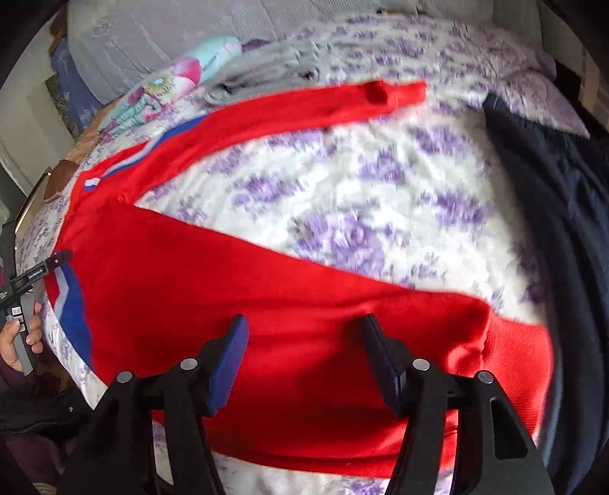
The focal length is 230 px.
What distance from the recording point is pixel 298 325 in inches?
5.03

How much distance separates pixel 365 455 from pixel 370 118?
305 mm

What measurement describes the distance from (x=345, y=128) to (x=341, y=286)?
187 mm

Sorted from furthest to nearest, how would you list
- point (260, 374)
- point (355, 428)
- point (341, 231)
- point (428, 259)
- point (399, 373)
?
point (341, 231) > point (428, 259) > point (260, 374) > point (355, 428) > point (399, 373)

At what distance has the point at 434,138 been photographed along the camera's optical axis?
19.7 cm

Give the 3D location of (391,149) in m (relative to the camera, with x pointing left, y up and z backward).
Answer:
(-0.083, 0.108, -0.200)

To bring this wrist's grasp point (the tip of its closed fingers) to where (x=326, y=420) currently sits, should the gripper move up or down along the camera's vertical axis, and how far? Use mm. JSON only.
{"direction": "down", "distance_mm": 45}

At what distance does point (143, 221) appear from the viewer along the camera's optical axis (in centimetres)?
19.8

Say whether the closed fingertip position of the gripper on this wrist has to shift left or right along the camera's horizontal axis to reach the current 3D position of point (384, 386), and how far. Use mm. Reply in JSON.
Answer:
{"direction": "right", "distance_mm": 29}

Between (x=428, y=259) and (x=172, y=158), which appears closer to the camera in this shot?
(x=428, y=259)

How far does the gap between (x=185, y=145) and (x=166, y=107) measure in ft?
1.014

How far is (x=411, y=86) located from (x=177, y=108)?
0.505m

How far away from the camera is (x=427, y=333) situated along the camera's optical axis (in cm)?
11.1

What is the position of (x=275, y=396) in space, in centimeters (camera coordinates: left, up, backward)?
(1.7, -7.3, -11.0)

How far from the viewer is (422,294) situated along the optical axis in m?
0.124

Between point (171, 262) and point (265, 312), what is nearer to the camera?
point (265, 312)

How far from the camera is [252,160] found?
0.739 ft

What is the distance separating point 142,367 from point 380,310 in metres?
0.169

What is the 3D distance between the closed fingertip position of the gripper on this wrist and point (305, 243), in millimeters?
59

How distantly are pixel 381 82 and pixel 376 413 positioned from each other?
34.2 cm

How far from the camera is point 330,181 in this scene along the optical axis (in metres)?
0.191

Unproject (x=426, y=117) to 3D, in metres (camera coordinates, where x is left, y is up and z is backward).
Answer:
(-0.146, 0.173, -0.219)

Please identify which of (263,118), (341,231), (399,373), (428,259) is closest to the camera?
(399,373)

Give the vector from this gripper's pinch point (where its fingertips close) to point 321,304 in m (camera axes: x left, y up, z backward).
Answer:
(-0.008, 0.011, -0.004)

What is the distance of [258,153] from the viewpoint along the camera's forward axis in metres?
0.229

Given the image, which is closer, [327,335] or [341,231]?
[327,335]

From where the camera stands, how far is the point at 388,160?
192mm
